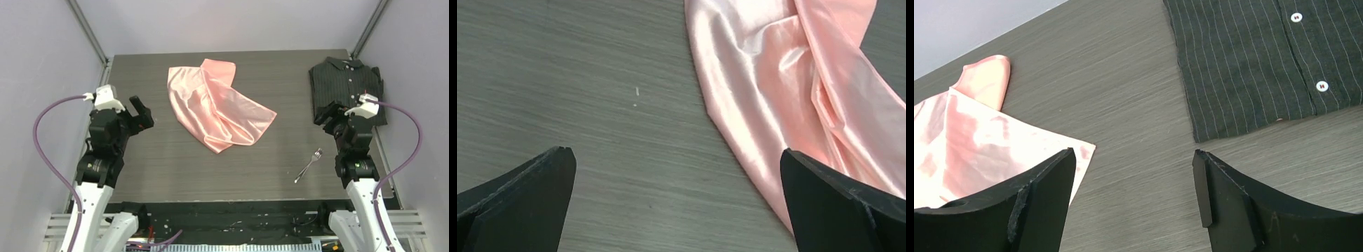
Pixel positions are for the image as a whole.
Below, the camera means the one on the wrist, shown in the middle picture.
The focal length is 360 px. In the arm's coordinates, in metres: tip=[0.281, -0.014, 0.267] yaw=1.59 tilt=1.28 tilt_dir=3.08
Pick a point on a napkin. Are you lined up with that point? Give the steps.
Napkin: at (804, 76)
Spot straight below the gripper: (617, 222)
Error right in the image ≈ 0.241 m
Error up in the image ≈ 0.197 m
Image right, in the arm's axes = (cos(yaw), sin(yaw)) = (cos(1.59), sin(1.59)) = (-0.019, 1.000)
Image up, in the arm's axes = (-sin(yaw), cos(yaw)) = (-1.000, -0.019)
Move = error right · image right + error up · image up = 0.241 · (-0.019, 1.000) + 0.197 · (-1.000, -0.019) = (-0.202, 0.237) m
Target = tip + move = (0.281, -0.014) + (-0.202, 0.237) = (0.079, 0.223) m
Distance to move = √((-0.202)² + 0.237²) = 0.311 m
Lined up (within 0.02 m)? 0.311 ≥ 0.02, so no
